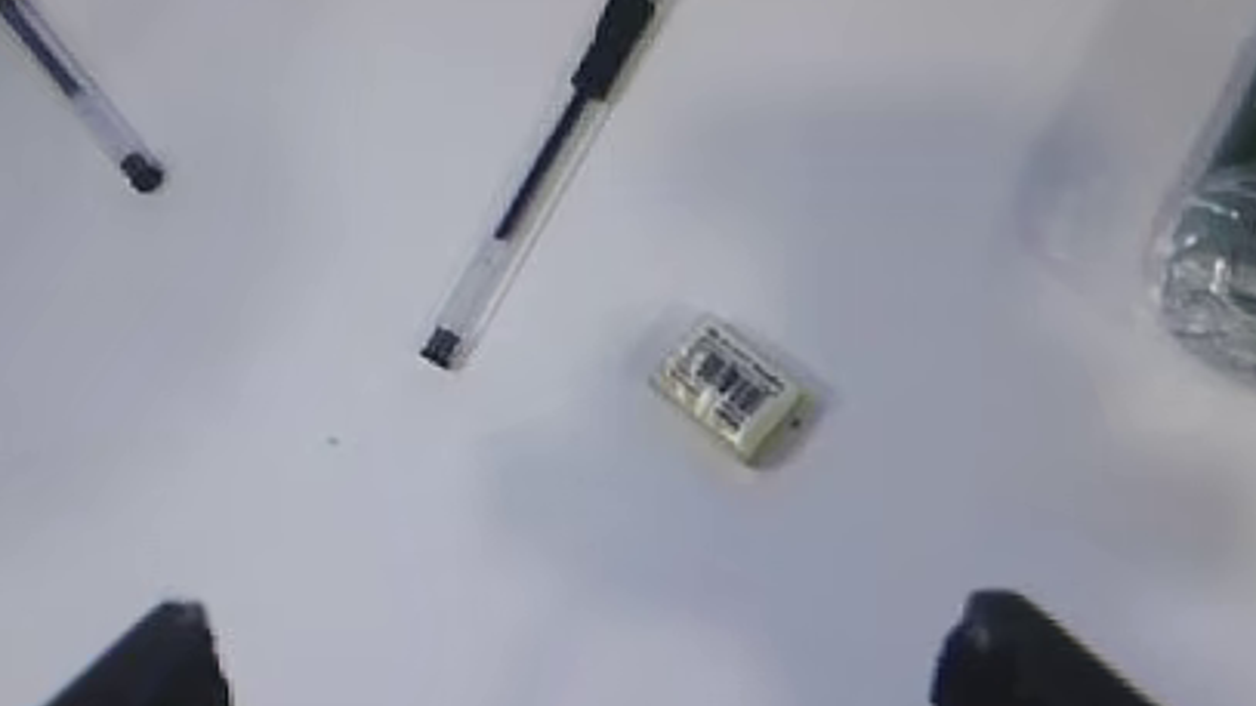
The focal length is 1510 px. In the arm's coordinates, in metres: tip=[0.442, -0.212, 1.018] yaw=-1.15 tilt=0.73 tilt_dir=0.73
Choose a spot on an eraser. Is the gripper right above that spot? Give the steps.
Eraser: pixel (732, 386)
Spot straight below the gripper: (827, 691)
Offset right in the picture ≈ -0.019 m
Offset up in the picture ≈ 0.071 m
Picture right, in the arm's axes = (cos(yaw), sin(yaw)) = (cos(-1.15), sin(-1.15)) = (0.408, -0.913)
Picture up, in the arm's axes = (-sin(yaw), cos(yaw)) = (0.913, 0.408)
Move = offset right * picture right + offset up * picture up = -0.019 * (0.408, -0.913) + 0.071 * (0.913, 0.408) = (0.057, 0.046) m
Target = tip + move = (0.442, -0.212) + (0.057, 0.046) = (0.499, -0.166) m
Length of the move = sqrt(0.057^2 + 0.046^2) = 0.073 m
Lined up (within 0.02 m)? 0.073 >= 0.02, so no
